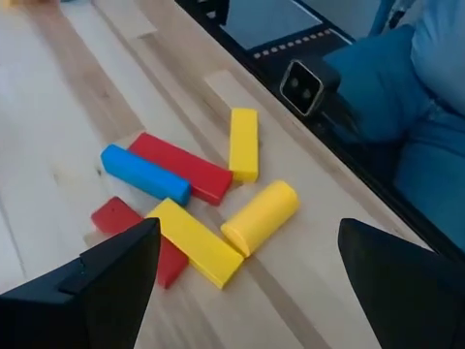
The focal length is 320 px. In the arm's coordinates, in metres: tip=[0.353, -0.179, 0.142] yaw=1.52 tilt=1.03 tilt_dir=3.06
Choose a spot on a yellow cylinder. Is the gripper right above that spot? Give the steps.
Yellow cylinder: pixel (255, 222)
Going straight down, the gripper lands at: (228, 327)
Gap right in the picture: about 0.017 m
Gap up in the picture: about 0.063 m
Picture right, in the arm's axes = (cos(yaw), sin(yaw)) = (cos(1.52), sin(1.52)) = (0.051, 0.999)
Picture up, in the arm's axes = (-sin(yaw), cos(yaw)) = (-0.999, 0.051)
Move = gap right * picture right + gap up * picture up = 0.017 * (0.051, 0.999) + 0.063 * (-0.999, 0.051) = (-0.062, 0.020) m
Goal = tip + move = (0.353, -0.179) + (-0.062, 0.020) = (0.291, -0.159) m
Distance to move = sqrt((-0.062)^2 + 0.020^2) = 0.065 m
Lined up (within 0.02 m)? 0.065 >= 0.02, so no
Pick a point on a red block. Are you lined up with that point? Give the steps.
Red block: pixel (210, 178)
Going straight down, the gripper lands at: (228, 327)
Gap right in the picture: about -0.015 m
Gap up in the picture: about 0.107 m
Picture right, in the arm's axes = (cos(yaw), sin(yaw)) = (cos(1.52), sin(1.52)) = (0.051, 0.999)
Picture up, in the arm's axes = (-sin(yaw), cos(yaw)) = (-0.999, 0.051)
Move = gap right * picture right + gap up * picture up = -0.015 * (0.051, 0.999) + 0.107 * (-0.999, 0.051) = (-0.108, -0.010) m
Goal = tip + move = (0.353, -0.179) + (-0.108, -0.010) = (0.245, -0.189) m
Distance to move = sqrt((-0.108)^2 + (-0.010)^2) = 0.108 m
Lined up (within 0.02 m)? 0.108 >= 0.02, so no
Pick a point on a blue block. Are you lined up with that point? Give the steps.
Blue block: pixel (158, 182)
Going straight down, the gripper lands at: (228, 327)
Gap right in the picture: about -0.056 m
Gap up in the picture: about 0.095 m
Picture right, in the arm's axes = (cos(yaw), sin(yaw)) = (cos(1.52), sin(1.52)) = (0.051, 0.999)
Picture up, in the arm's axes = (-sin(yaw), cos(yaw)) = (-0.999, 0.051)
Move = gap right * picture right + gap up * picture up = -0.056 * (0.051, 0.999) + 0.095 * (-0.999, 0.051) = (-0.098, -0.051) m
Goal = tip + move = (0.353, -0.179) + (-0.098, -0.051) = (0.255, -0.230) m
Distance to move = sqrt((-0.098)^2 + (-0.051)^2) = 0.110 m
Lined up (within 0.02 m)? 0.110 >= 0.02, so no
